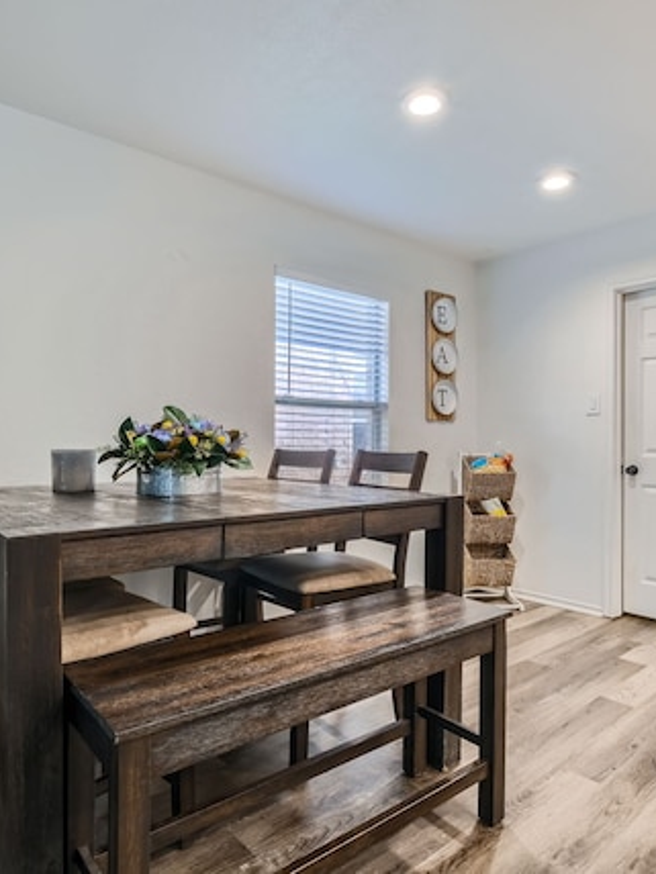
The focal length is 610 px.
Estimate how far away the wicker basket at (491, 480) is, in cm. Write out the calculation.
Opposite edges: (461, 477), (516, 477)
True size ≈ 34.4 cm
Apparent size = 516 - 461 = 55 px
Distance from the camera = focal length · true size / apparent size = 610 · 34.4 / 55 = 381.5 cm
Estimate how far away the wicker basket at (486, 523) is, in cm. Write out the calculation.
Opposite edges: (464, 525), (515, 525)
True size ≈ 31.0 cm
Apparent size = 515 - 464 = 51 px
Distance from the camera = focal length · true size / apparent size = 610 · 31.0 / 51 = 370.8 cm
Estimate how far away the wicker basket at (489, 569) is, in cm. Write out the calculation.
Opposite edges: (464, 566), (515, 566)
True size ≈ 31.2 cm
Apparent size = 515 - 464 = 51 px
Distance from the camera = focal length · true size / apparent size = 610 · 31.2 / 51 = 373.2 cm
